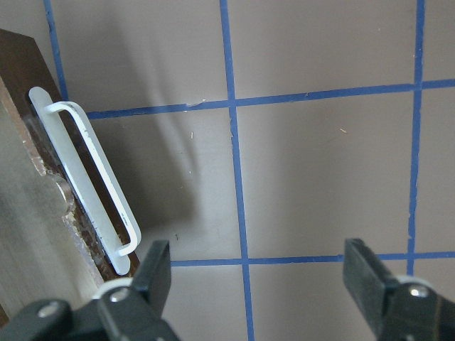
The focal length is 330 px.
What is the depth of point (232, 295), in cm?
51.6
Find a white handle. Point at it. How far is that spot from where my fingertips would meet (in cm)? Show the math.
Where the fingertips would meet: pixel (257, 249), depth ≈ 15.9 cm
White handle: pixel (47, 110), depth ≈ 31.3 cm
Forward = object depth - fingertip depth = 31.3 - 15.9 = 15.4 cm
Right of the fingertips ≈ -18.6 cm
Down from the fingertips ≈ -9.4 cm
Total distance = √(forward² + right² + down²) = √(15.4² + (-18.6)² + (-9.4)²) = 25.9 cm
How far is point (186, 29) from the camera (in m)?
0.43
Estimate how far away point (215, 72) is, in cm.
43.9
